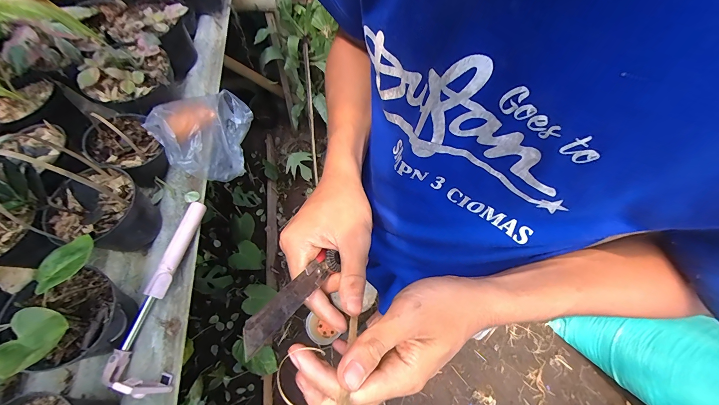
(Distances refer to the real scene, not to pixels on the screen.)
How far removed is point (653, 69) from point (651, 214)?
0.108 metres

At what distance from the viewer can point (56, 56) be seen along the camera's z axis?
58.5 cm

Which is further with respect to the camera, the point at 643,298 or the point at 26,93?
the point at 26,93

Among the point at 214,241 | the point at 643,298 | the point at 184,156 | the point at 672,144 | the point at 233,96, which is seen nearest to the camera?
the point at 672,144

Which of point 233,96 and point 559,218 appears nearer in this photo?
point 559,218

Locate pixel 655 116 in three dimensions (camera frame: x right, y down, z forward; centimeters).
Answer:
(14.1, -4.1, 14.7)

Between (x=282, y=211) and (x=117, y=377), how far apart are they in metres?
1.058

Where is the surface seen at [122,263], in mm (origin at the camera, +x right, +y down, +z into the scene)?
(-414, 107, 538)

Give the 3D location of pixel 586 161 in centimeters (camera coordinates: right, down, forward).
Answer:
(13.3, -2.4, 18.1)

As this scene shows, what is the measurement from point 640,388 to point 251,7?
1822 millimetres

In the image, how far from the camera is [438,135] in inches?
9.14

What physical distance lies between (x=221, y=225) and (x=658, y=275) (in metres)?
1.449

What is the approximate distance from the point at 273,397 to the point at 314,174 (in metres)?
0.935

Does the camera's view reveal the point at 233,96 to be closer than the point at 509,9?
No

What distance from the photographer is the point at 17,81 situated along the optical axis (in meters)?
0.575

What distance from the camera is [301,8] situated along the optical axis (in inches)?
53.54

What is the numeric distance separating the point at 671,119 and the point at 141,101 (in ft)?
2.304

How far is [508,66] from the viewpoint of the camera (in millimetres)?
177

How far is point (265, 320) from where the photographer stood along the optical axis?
7.50 inches

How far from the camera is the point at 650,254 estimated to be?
0.265 meters

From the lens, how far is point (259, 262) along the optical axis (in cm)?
133.2

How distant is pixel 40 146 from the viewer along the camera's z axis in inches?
20.58

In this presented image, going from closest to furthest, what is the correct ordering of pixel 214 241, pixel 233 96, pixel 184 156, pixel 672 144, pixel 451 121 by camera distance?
pixel 672 144 < pixel 451 121 < pixel 184 156 < pixel 233 96 < pixel 214 241
